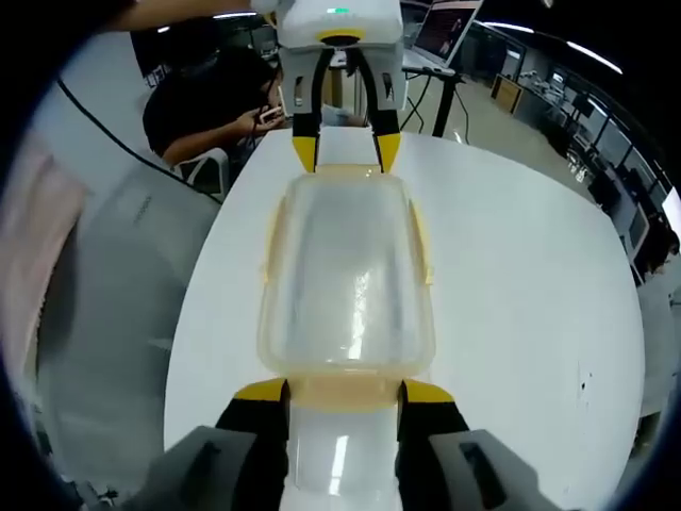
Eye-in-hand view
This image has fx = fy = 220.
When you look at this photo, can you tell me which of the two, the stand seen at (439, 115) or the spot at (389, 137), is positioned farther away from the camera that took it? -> stand seen at (439, 115)
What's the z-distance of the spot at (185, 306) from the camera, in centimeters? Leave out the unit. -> 23
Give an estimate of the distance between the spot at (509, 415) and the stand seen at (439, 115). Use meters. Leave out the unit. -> 0.75
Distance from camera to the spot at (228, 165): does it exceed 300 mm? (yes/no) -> Yes.
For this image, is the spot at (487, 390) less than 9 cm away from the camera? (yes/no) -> No.
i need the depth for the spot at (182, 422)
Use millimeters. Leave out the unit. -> 162
